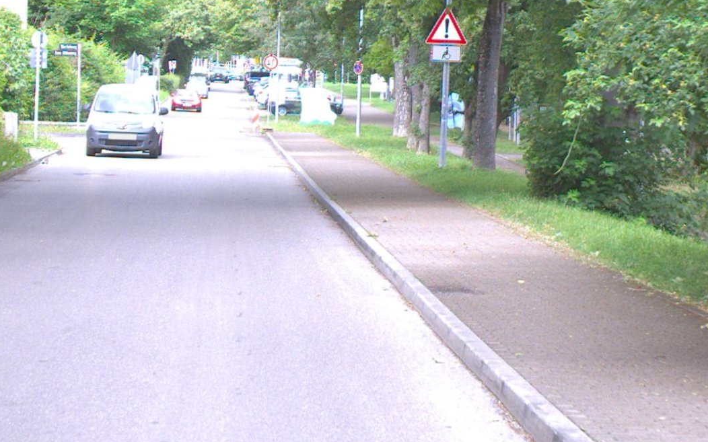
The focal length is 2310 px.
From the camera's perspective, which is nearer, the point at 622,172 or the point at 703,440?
the point at 703,440

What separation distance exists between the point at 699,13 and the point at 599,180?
22559mm

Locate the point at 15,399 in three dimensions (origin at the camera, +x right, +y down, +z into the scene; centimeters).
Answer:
(-181, 95, 1233)

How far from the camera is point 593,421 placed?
36.3ft

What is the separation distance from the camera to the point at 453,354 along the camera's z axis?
15.1 m

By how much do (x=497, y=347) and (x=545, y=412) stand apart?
116 inches

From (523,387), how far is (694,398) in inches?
35.9

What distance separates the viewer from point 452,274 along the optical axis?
20.3 m

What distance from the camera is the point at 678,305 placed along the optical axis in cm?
1771

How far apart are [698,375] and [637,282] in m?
6.65

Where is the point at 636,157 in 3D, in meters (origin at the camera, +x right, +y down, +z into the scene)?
(4.19, -0.93, 34.26)

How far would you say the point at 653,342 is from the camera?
1496 cm

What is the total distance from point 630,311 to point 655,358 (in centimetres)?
301

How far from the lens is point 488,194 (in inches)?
1364

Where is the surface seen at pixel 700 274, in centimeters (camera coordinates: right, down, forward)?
(291, 45, 1954)

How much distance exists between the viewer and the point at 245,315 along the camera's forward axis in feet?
57.9

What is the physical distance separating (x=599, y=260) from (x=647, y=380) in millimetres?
9251

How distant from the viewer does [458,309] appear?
1709cm

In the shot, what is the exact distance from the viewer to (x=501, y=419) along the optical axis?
1200 centimetres
